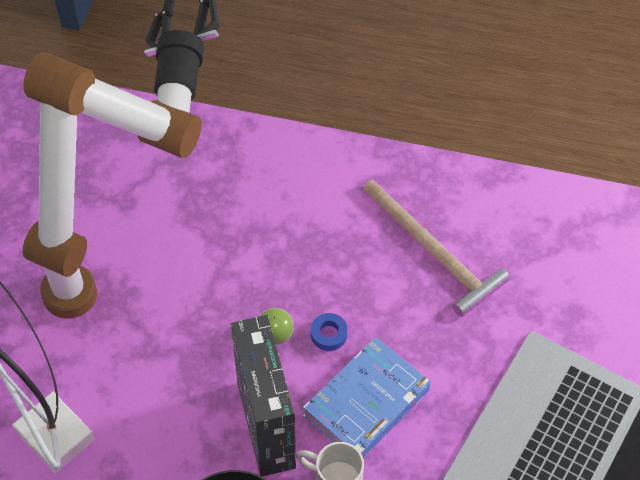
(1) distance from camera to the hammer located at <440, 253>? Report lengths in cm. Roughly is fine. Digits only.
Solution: 215
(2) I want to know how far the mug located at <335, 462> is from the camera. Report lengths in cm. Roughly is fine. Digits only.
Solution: 197
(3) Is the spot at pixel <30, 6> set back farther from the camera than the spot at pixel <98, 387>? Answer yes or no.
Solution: yes
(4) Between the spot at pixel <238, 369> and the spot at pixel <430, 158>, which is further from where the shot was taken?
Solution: spot at pixel <430, 158>
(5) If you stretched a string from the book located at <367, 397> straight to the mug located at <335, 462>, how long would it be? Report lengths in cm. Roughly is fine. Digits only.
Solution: 11
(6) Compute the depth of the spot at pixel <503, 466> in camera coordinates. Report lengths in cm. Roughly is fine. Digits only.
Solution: 196
